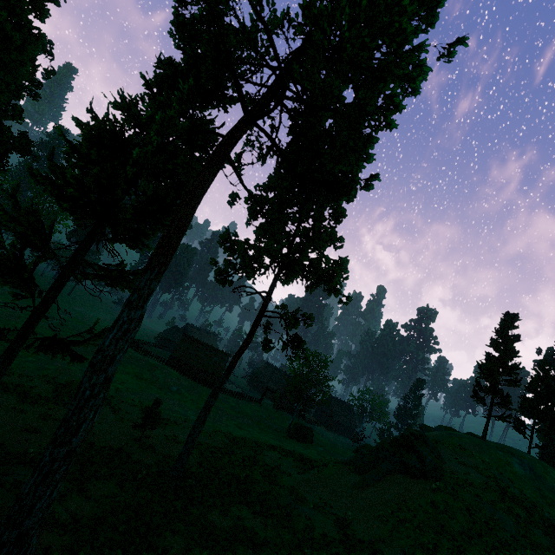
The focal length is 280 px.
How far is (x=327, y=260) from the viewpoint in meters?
18.4

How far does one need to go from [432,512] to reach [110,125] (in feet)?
102

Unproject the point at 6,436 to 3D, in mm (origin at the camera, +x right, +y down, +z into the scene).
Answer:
(-17120, 10053, 17531)

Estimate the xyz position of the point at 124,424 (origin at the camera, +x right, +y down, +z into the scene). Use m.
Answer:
(-14.24, 13.67, 25.81)

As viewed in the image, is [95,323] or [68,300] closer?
[95,323]

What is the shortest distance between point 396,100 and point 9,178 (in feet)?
356

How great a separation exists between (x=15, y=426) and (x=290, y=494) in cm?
2016

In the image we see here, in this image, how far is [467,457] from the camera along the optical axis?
28.0m

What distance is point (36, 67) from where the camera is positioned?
38.2 m

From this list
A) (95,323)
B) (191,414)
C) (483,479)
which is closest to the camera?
(95,323)

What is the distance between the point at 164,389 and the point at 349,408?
54385 mm

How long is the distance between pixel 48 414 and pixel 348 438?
235ft

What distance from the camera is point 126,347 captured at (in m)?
10.5

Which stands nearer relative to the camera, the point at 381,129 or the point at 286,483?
the point at 381,129

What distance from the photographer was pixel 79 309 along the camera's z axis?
6938 centimetres

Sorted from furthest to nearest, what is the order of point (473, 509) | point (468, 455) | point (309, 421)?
point (309, 421)
point (468, 455)
point (473, 509)

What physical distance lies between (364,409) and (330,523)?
6232 centimetres

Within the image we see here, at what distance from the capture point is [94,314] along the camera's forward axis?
234 ft

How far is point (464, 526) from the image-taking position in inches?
689

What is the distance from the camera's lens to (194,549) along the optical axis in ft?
41.7

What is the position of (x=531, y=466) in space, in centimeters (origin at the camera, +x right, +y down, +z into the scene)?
(2732, 2032, 2989)

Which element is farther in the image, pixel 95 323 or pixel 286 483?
pixel 286 483

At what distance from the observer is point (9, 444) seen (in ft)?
55.4
